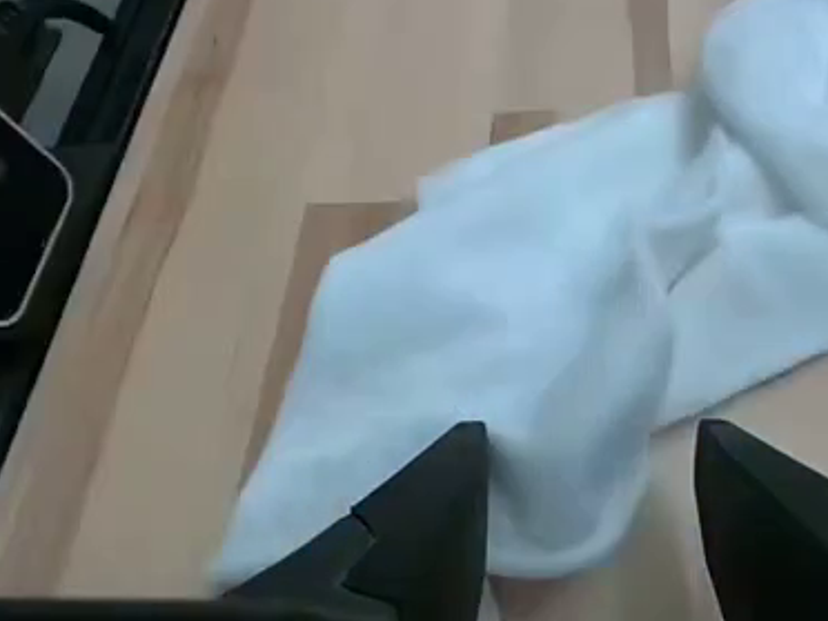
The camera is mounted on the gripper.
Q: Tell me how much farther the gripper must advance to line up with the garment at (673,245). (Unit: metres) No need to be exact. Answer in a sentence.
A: In the gripper's forward direction, the gap from the tips to the garment at (673,245) measures 0.04 metres.
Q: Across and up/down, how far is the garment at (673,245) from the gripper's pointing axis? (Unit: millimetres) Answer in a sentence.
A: The in-plane displacement from the gripper axis to the garment at (673,245) amounts to 19 millimetres to the right and 23 millimetres up.
